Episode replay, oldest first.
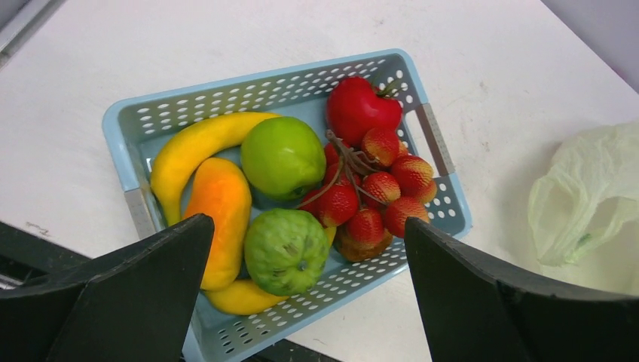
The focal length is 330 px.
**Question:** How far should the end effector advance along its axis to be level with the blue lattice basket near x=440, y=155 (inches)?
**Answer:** 6.3 inches.

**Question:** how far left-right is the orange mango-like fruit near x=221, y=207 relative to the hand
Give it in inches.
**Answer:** Left 3.0 inches.

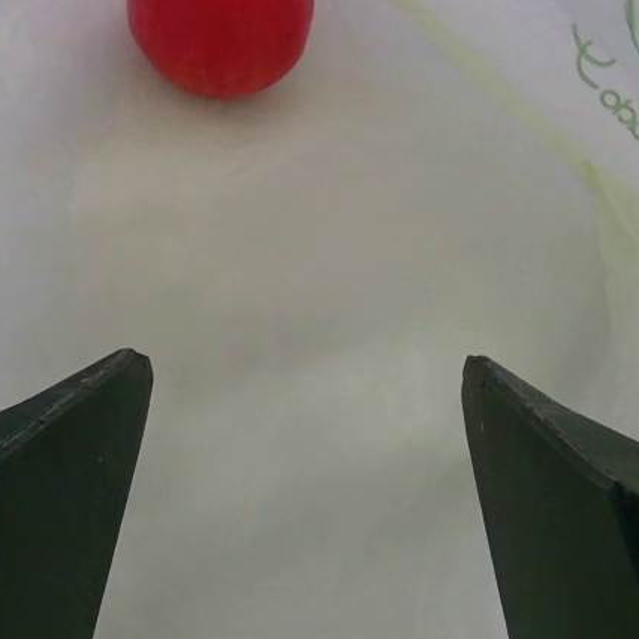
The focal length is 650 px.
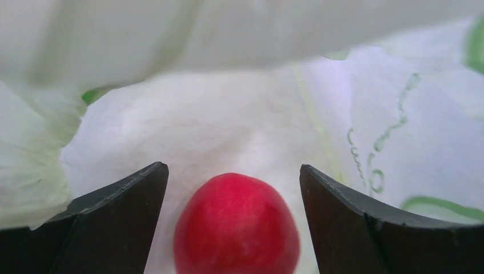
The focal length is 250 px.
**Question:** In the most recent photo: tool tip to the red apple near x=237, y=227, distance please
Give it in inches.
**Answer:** 1.3 inches.

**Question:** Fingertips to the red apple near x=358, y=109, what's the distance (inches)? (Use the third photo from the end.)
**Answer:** 8.2 inches.

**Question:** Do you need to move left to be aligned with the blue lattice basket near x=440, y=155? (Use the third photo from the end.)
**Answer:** No.

